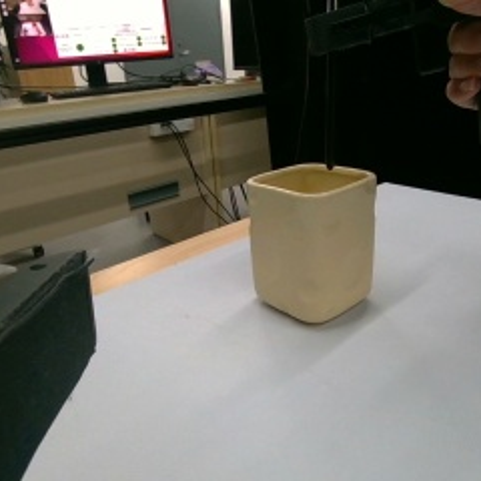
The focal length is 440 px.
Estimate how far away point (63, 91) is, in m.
1.573
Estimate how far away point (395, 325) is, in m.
0.335
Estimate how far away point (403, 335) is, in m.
0.323
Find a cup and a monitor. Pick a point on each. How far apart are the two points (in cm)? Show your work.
Cup: at (311, 241), depth ≈ 30.7 cm
Monitor: at (85, 29), depth ≈ 157.8 cm
Gap in the image plane ≈ 99.9 cm
Depth gap = 157.8 - 30.7 = 127.1 cm
Total distance = √(gap in the image plane² + depth gap²) = √(99.9² + 127.1²) = 161.7 cm
